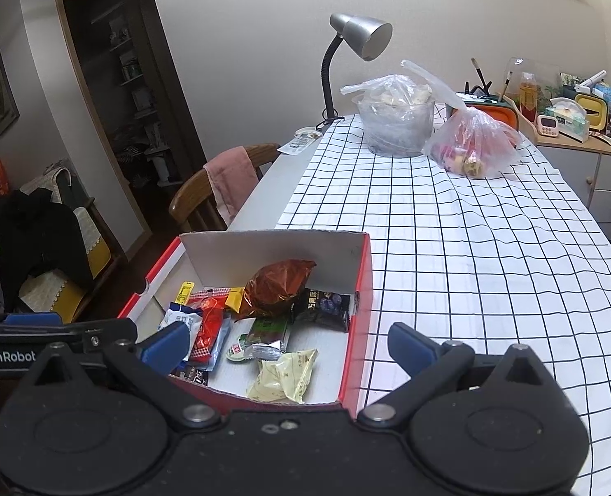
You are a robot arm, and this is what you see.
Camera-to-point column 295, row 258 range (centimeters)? Roughly 41cm
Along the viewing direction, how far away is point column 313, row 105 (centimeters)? Roughly 107cm
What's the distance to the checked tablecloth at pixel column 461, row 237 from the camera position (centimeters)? Roughly 47cm
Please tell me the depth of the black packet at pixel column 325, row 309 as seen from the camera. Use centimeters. Roughly 37cm
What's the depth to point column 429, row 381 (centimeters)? Roughly 7cm
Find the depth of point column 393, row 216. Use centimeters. Roughly 55cm
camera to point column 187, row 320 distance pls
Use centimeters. Roughly 33cm
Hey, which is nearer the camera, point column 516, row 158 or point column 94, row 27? Point column 516, row 158
